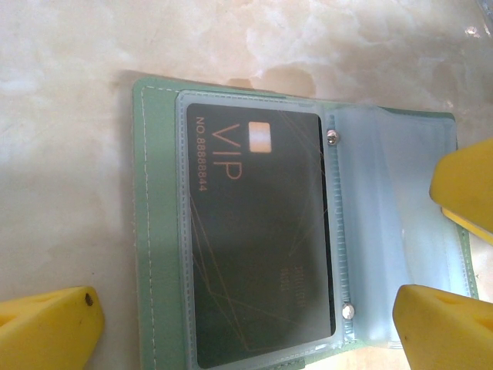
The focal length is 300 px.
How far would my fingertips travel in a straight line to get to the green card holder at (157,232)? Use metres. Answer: I'd put it at 0.034m.
